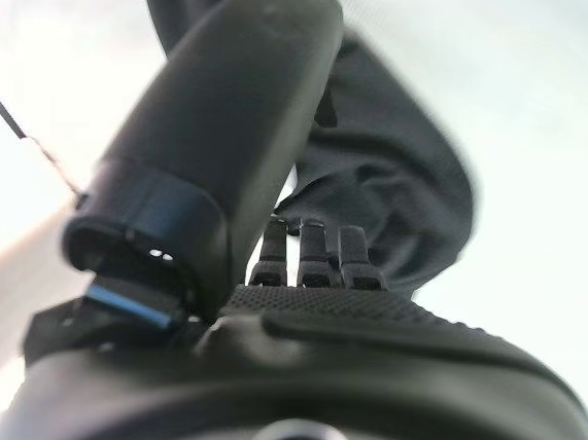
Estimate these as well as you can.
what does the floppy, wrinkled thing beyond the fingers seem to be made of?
soft fabric
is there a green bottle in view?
no, there's no green bottle in view.
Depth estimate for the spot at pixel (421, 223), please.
Estimated at 320 millimeters.
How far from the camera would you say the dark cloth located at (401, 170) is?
Its depth is about 302 millimeters.
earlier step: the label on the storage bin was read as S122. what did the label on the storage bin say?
the storage bin label said S122.
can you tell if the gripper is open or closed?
not for sure, the tips of the fingers are hard to make out from this angle.
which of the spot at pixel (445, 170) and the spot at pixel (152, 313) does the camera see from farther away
Probably the spot at pixel (445, 170).
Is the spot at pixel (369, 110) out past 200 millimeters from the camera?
yes
